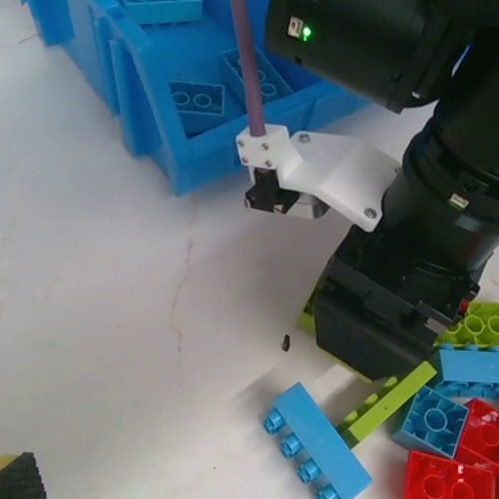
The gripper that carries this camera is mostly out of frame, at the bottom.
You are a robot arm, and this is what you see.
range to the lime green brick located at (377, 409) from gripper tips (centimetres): 19.7
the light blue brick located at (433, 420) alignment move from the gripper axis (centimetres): right by 8.2 and down by 12.7
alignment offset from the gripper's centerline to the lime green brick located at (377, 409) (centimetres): right by 4.7 and down by 11.1
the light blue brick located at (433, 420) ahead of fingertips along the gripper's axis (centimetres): 16.8
